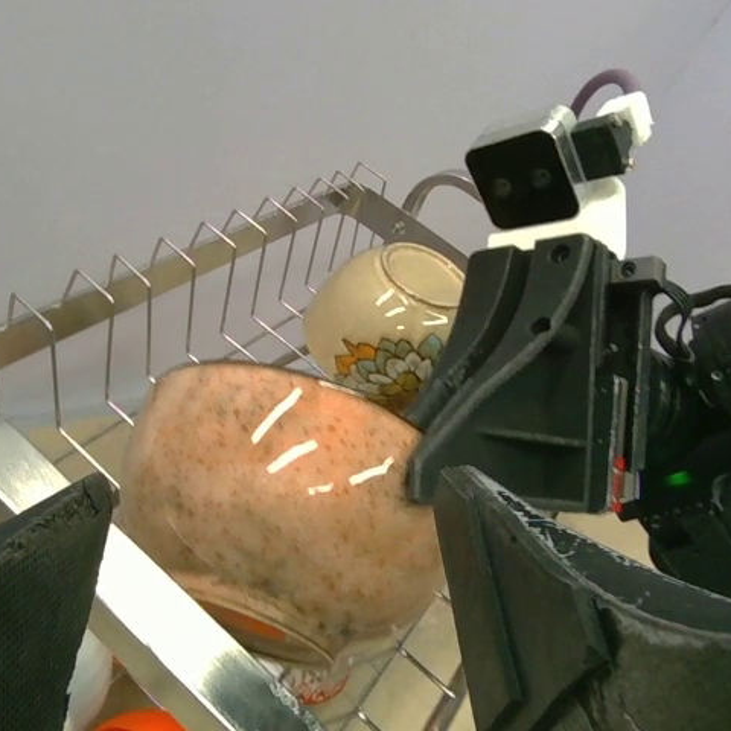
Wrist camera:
[request] The bowl @ [267, 509]: nearer than 8 cm to the end effector's fingertips? Return a boolean.
[reply] True
